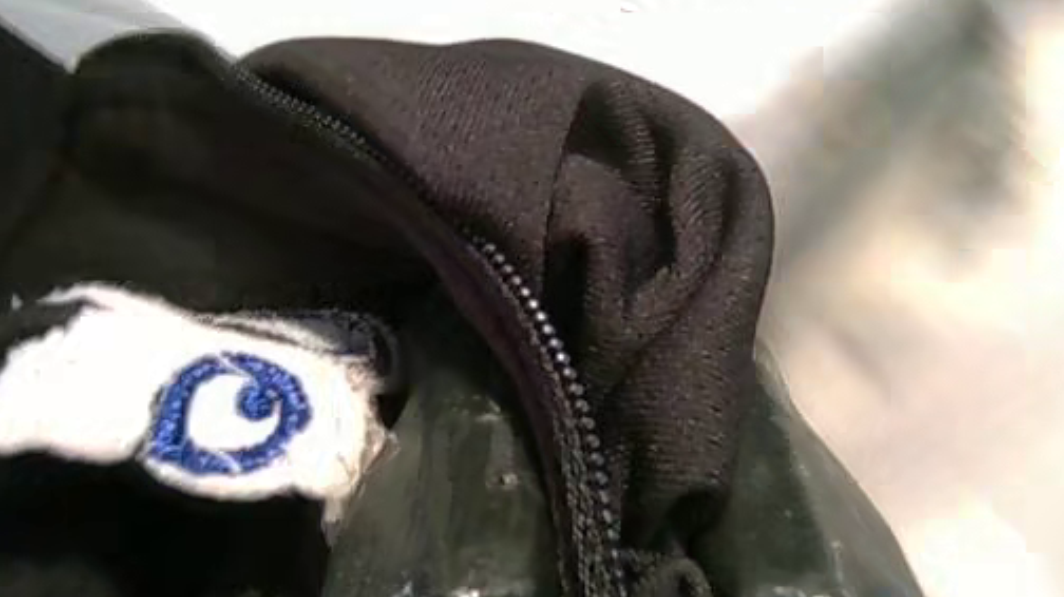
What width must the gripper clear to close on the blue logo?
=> About 0.5 inches.
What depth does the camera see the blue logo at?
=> Around 3.1 inches.
